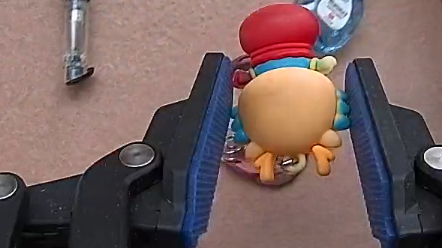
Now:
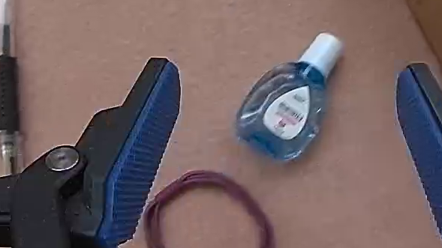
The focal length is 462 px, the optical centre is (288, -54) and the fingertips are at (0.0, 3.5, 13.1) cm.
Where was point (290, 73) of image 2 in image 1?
out of view
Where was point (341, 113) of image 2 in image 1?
[370, 24]
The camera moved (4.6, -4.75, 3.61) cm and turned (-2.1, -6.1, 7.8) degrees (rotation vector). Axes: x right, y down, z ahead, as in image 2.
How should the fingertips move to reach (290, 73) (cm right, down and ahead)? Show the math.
In image 1: out of view, so can't triangulate
Depth ≈ 17.8 cm
Right of the camera = (x - centre x) * depth / focal length = (290 - 288) * 17.8 / 462 = 0.1 cm
Down from the camera = (y - centre y) * depth / focal length = (73 - (-54)) * 17.8 / 462 = 4.9 cm
Offset = (right, down, depth) - fingertips = (0.1, 4.9, 17.8) - (0.0, 3.5, 13.1) = (0.1, 1.4, 4.7) cm
Between the fingers? no
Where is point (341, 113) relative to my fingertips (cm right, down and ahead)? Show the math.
In image 1: (370, 24)
Lens distortion: significant, but it mostly cancels in the depth
Corrected for the turn = (370, 24) rotated by (2.1, 6.1, -7.8) degrees = (430, -7)
Parallax in y = -7 - 113 = -120 px
Pixels from centre = -7 - (-54) = 47 px
Depth = (focal length * move down - pixels from centre * move ahead) / parallax = (462 * (-4.75) - 47 * 3.61) / (-120) = (-2194.5 - 169.67) / (-120) = -2364.17 / (-120) = 19.7 cm
Right of the camera ≈ 2.4 cm
Down from the camera ≈ 7.5 cm
Offset = (right, down, depth) - fingertips = (2.4, 7.5, 19.7) - (0.0, 3.5, 13.1) = (2.4, 4.0, 6.6) cm
Between the fingers? no
